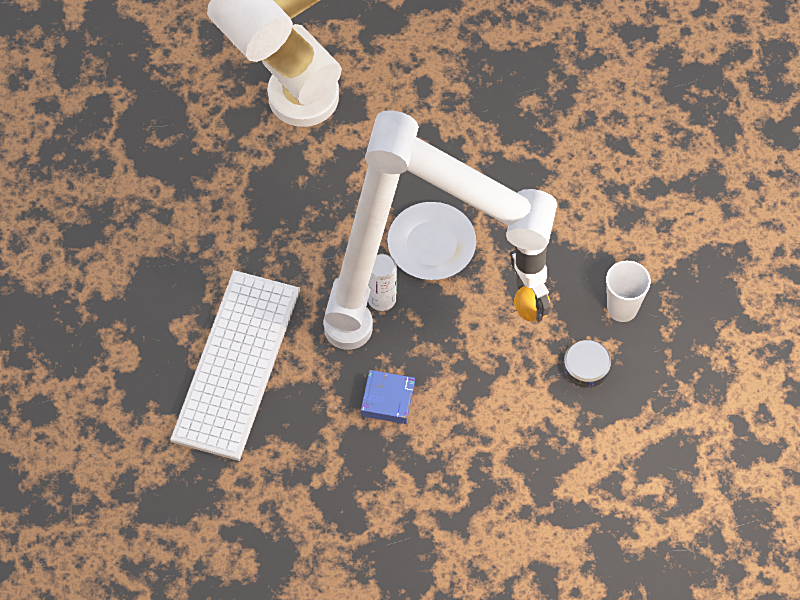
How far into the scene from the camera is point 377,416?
3838 mm

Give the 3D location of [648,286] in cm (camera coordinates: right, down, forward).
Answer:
(44.8, -2.4, 384.6)

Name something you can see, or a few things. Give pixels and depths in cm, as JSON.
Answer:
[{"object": "can", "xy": [383, 283], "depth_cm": 384.5}, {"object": "plate", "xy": [431, 240], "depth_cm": 401.2}]

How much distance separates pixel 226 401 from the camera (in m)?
3.845

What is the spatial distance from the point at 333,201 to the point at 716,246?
72.8 cm

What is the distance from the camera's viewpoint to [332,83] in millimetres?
4068

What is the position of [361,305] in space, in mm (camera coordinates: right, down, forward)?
(-69, 10, 3820)

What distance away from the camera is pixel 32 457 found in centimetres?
381.3

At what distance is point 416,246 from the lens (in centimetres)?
400.6

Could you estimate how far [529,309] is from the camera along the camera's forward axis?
3.651 metres

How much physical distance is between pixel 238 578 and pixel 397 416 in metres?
0.406

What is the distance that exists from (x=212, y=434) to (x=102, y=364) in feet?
0.835

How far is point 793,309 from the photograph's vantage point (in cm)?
395.3

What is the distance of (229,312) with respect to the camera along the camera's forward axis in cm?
392.7

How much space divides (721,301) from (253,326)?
2.848 ft

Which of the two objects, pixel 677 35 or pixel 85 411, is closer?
pixel 85 411
